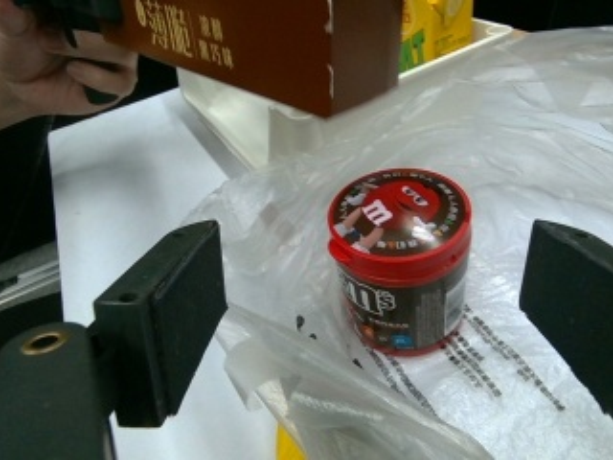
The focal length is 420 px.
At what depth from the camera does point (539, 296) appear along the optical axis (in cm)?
9.1

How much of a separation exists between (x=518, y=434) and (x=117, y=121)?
1.648ft

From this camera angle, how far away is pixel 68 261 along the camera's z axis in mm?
329

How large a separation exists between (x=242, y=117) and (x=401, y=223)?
0.317 meters

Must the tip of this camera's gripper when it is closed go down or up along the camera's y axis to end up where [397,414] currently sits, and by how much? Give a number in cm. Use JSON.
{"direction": "down", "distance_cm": 4.4}

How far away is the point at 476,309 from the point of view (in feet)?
0.728

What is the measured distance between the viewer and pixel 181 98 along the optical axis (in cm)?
52.0

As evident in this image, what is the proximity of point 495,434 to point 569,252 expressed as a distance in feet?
0.427

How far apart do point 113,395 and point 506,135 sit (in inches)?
10.46

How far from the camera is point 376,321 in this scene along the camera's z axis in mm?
196

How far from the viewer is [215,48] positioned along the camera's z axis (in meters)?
0.183

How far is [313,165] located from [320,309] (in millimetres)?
90

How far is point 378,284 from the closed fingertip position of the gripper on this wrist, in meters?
0.068

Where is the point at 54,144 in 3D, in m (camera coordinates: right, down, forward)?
(-0.282, -0.096, 0.487)

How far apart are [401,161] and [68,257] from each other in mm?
262

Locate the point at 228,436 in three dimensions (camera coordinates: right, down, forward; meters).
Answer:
(-0.037, 0.100, 0.204)

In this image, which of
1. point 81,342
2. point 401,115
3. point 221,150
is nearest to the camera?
point 81,342

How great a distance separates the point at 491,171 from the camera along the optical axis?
282mm

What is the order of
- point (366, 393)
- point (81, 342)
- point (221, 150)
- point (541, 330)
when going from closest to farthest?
point (81, 342), point (541, 330), point (366, 393), point (221, 150)

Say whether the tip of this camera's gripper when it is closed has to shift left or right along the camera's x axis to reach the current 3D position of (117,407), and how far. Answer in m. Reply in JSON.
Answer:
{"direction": "left", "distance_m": 0.048}

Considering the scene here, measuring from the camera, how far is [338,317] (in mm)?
223

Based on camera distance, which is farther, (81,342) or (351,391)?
(351,391)

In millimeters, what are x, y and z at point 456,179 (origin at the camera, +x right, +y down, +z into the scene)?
(106, -36, 286)

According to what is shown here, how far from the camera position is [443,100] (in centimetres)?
24.4

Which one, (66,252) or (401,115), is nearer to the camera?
(401,115)

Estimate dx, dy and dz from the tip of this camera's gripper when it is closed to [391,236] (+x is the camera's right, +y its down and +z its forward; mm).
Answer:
(19, -4, 60)

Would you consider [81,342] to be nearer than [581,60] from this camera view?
Yes
